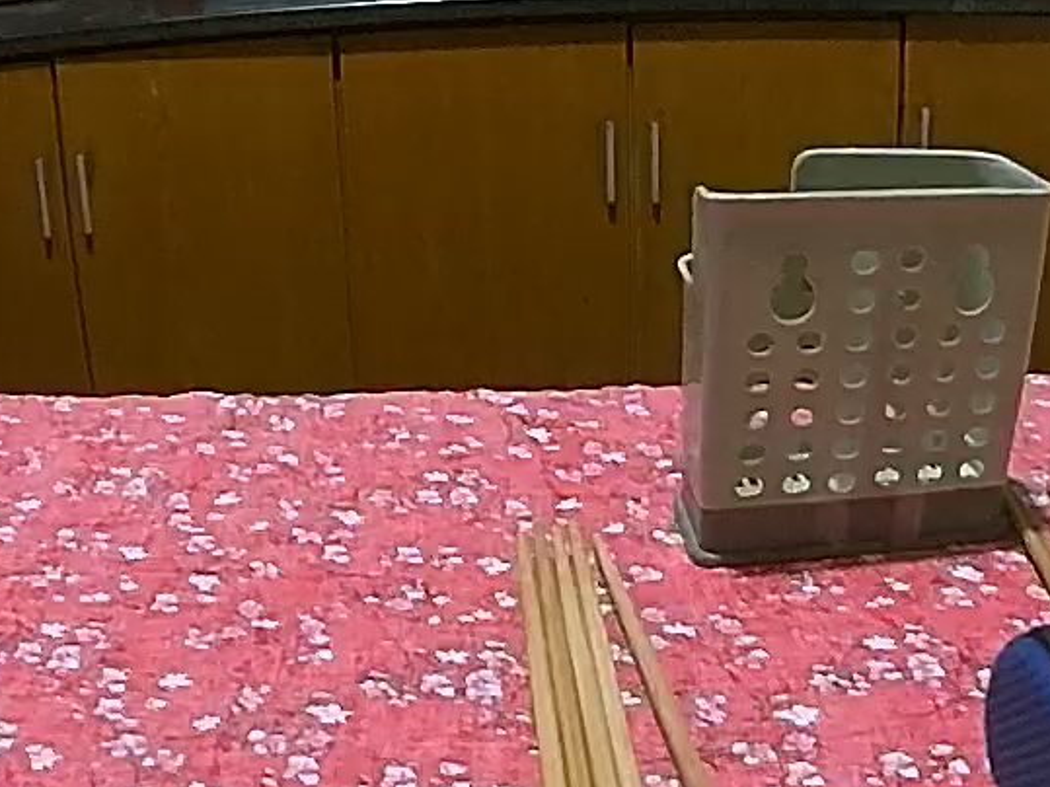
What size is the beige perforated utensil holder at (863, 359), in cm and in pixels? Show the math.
True size ≈ 15.9 cm
Opposite edges: (860, 553), (870, 146)
Apparent size = √((870 − 860)² + (553 − 146)²) = 407 px
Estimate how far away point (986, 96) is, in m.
1.565
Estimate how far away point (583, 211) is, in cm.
159.2
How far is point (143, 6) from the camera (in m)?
1.632
